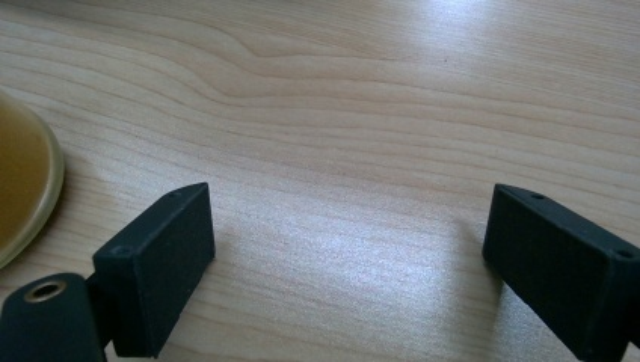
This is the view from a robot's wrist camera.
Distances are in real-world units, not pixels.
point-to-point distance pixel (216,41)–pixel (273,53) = 3.7 centimeters
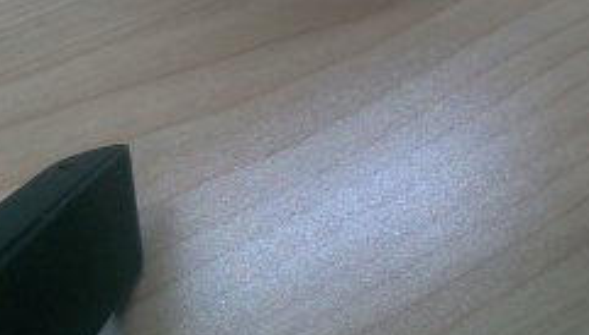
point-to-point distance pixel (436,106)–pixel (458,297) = 4.7 centimeters
